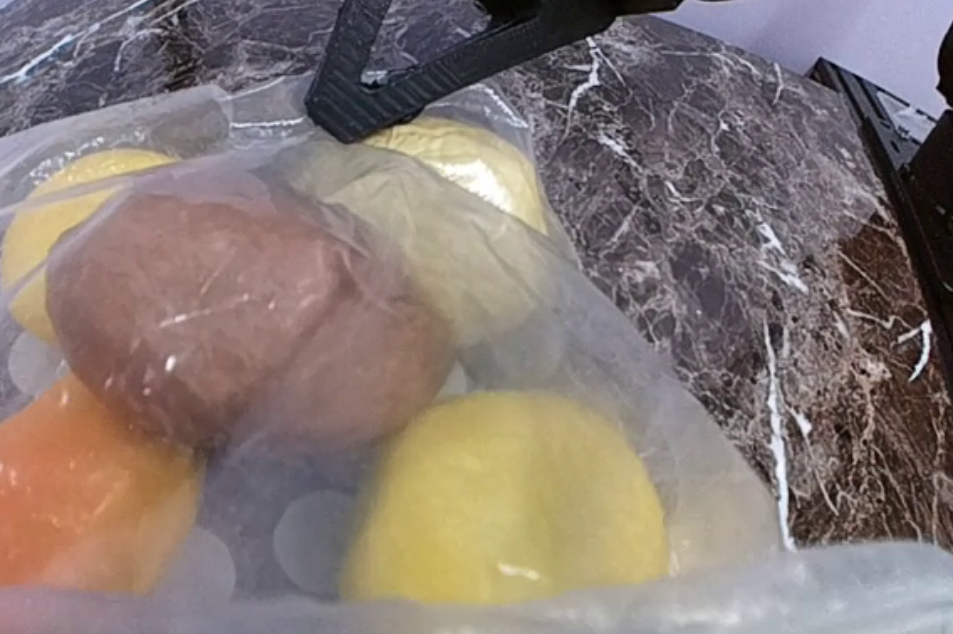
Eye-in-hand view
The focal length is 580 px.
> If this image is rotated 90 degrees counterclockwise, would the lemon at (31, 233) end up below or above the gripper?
below
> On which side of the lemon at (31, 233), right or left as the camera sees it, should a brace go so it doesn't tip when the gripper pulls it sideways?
right
